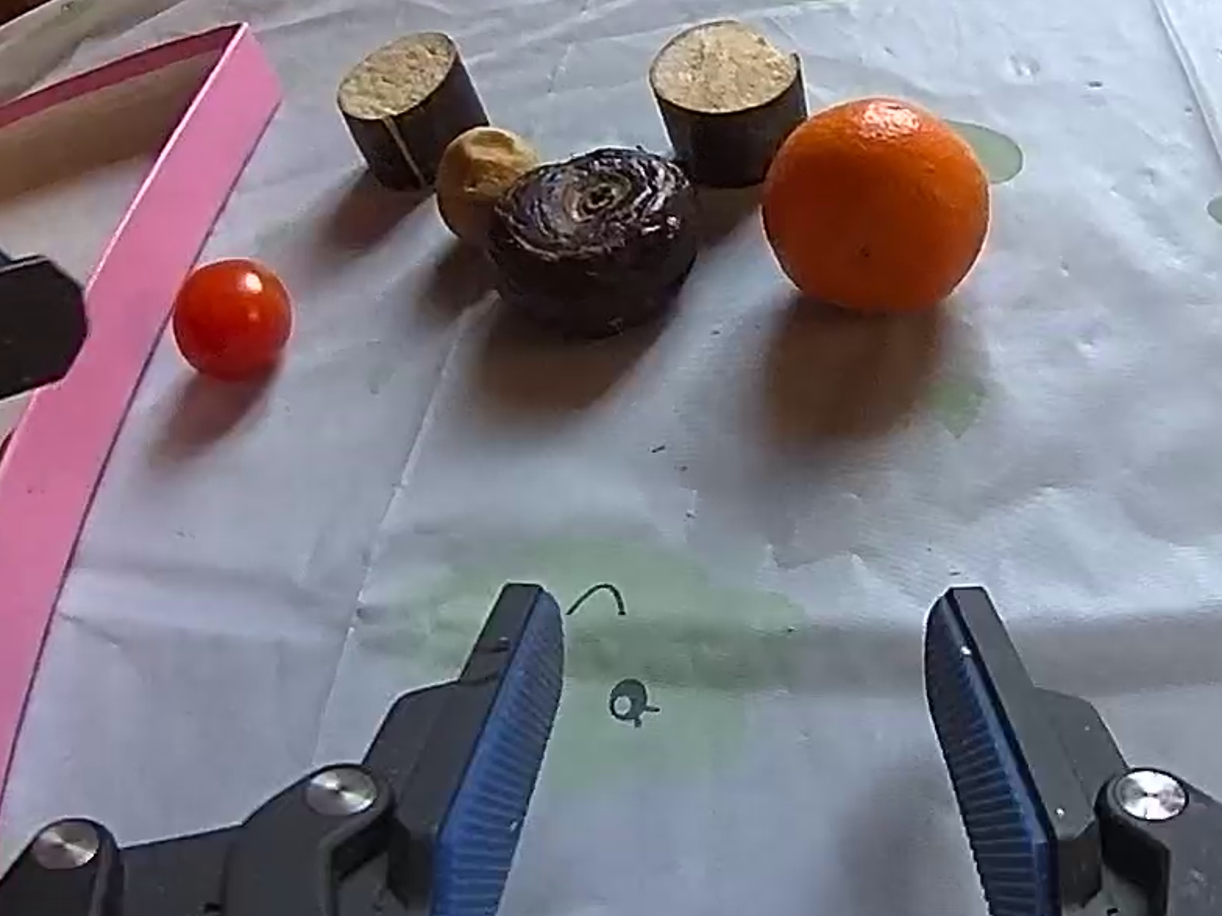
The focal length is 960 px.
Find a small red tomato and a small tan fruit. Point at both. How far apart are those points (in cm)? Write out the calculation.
Small red tomato: pixel (231, 320), depth ~ 19.1 cm
Small tan fruit: pixel (483, 175), depth ~ 20.2 cm
Offset across the image ~ 6.4 cm
Depth offset = 20.2 - 19.1 = 1.1 cm
Straight-line distance = sqrt(offset across the image**2 + depth offset**2) = sqrt(6.4**2 + 1.1**2) = 6.5 cm
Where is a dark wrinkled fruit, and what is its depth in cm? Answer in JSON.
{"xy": [595, 237], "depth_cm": 18.0}
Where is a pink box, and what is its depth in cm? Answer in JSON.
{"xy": [14, 515], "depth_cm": 15.6}
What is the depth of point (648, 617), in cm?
14.9
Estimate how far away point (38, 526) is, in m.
0.163
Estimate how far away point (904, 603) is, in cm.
14.3
